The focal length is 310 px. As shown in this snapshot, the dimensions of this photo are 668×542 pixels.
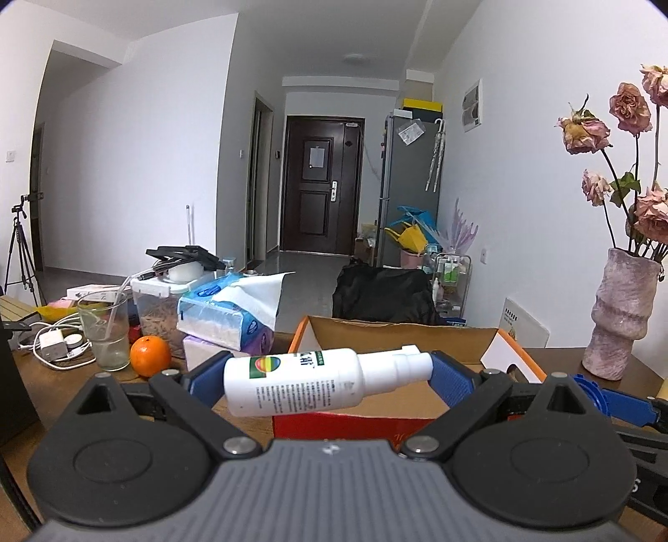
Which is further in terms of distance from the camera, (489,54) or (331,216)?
(331,216)

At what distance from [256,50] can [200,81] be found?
36.10 inches

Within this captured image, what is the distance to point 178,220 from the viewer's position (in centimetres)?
256.0

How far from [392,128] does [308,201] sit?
7.118 feet

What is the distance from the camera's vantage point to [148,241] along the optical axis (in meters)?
2.624

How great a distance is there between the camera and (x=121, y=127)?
2.327 metres

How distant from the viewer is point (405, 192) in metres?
2.854

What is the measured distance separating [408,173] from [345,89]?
2213 millimetres

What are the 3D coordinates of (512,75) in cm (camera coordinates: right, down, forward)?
(98.5, -111.2, 123.3)

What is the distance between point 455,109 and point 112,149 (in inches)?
130.29

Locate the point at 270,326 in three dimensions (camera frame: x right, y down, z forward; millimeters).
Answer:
(-83, 65, 412)

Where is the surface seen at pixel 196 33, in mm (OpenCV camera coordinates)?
(-1289, -2309, 2061)

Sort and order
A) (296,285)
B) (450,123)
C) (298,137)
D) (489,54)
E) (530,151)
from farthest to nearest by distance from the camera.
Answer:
(298,137) → (296,285) → (450,123) → (489,54) → (530,151)

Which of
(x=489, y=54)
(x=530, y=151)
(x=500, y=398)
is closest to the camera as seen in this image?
(x=500, y=398)

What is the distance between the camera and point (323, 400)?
0.402 feet

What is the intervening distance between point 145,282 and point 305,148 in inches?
176.00

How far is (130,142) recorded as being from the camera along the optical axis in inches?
93.23

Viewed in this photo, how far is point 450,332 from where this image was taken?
18.81 inches

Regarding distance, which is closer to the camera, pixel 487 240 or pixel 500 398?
pixel 500 398

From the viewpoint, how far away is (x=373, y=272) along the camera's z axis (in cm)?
156.0

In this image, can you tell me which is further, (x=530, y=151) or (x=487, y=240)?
(x=487, y=240)

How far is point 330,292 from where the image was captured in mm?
3134

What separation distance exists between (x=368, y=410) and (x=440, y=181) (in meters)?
2.831
